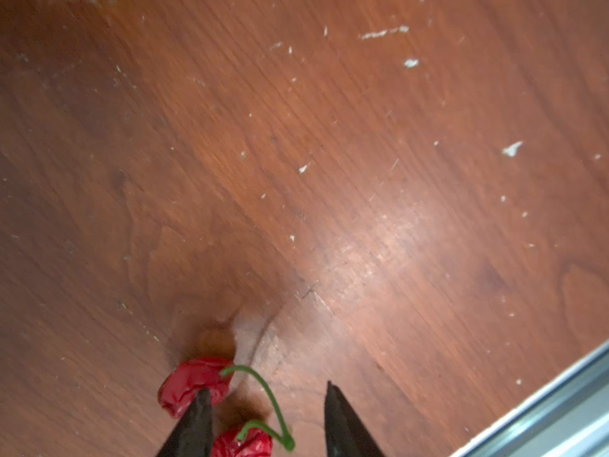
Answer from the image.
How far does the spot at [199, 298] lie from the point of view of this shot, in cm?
12.5

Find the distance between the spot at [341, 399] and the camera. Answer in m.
0.085

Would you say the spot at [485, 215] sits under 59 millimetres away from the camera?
No

